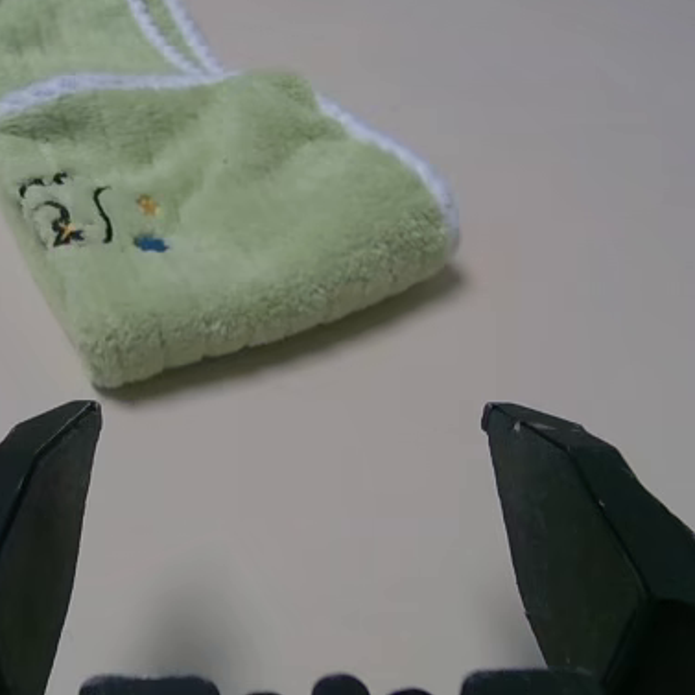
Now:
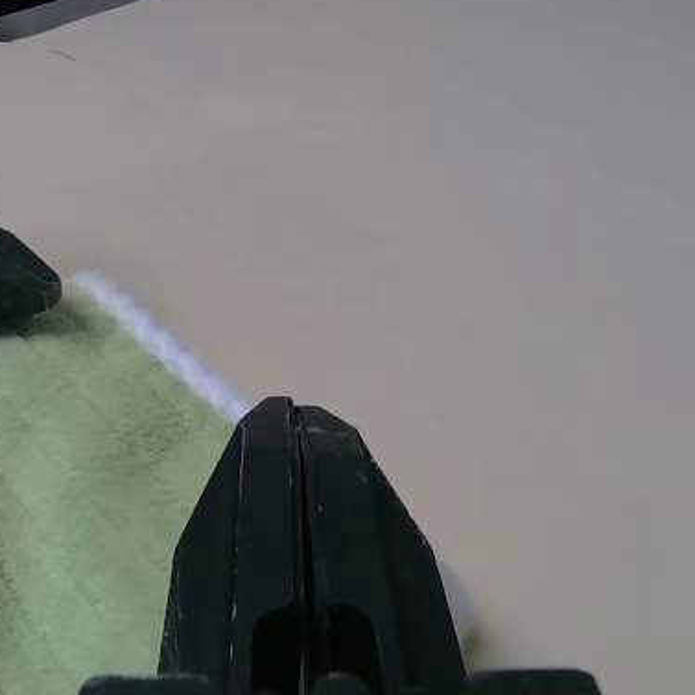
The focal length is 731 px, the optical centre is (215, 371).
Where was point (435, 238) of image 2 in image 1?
[501, 71]
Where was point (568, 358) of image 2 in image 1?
[563, 154]
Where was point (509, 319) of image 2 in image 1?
[532, 126]
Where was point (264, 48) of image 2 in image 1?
out of view
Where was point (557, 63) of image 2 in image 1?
out of view
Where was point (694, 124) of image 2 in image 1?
out of view
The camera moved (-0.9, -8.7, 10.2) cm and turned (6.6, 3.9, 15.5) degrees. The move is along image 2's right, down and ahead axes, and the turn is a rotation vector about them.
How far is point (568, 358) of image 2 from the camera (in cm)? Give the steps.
In image 1: (563, 154)
Lens distortion: small
With the camera's turn undone = (563, 154) rotated by (-6.6, -3.9, -15.5) degrees = (439, 174)
Parallax in y = 174 − 358 = -184 px
Pixels from centre = 174 − 371 = -197 px
Depth = (focal length × move down − pixels from centre × move ahead) ÷ parallax = (731 × (-8.7) − (-197) × 10.2) ÷ (-184) = (-6359.7 − (-2009.4)) ÷ (-184) = -4350.3 ÷ (-184) = 23.6 cm
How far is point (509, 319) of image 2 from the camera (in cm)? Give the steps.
In image 1: (532, 126)
Lens distortion: small
With the camera's turn undone = (532, 126) rotated by (-6.6, -3.9, -15.5) degrees = (404, 156)
Parallax in y = 156 − 319 = -163 px
Pixels from centre = 156 − 371 = -215 px
Depth = (focal length × move down − pixels from centre × move ahead) ÷ parallax = (731 × (-8.7) − (-215) × 10.2) ÷ (-163) = (-6359.7 − (-2193)) ÷ (-163) = -4166.7 ÷ (-163) = 25.6 cm
